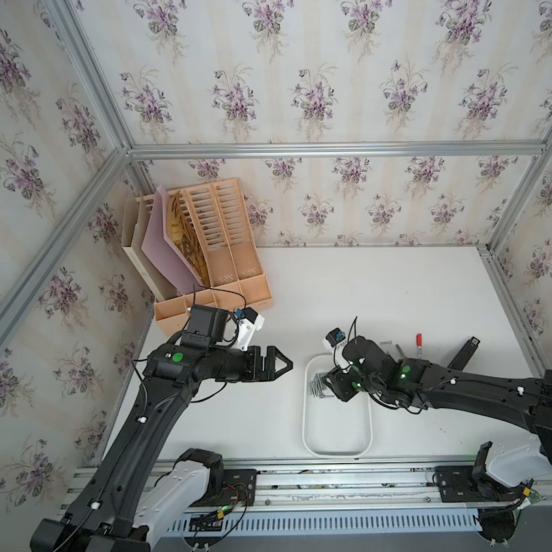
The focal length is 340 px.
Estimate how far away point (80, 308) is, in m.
0.802
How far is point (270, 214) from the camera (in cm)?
117.7
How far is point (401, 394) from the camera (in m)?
0.594
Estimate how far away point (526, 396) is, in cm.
46.5
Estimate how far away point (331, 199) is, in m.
1.136
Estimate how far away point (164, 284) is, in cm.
92.3
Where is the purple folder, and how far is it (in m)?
(158, 247), 0.856 m
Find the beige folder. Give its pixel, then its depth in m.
(134, 229), 0.842 m
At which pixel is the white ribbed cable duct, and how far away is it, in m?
(421, 521), 0.714 m
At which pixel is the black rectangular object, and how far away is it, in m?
(461, 359), 0.947 m
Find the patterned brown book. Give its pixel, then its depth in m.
(182, 233), 0.994 m
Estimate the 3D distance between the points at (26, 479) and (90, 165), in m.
0.698
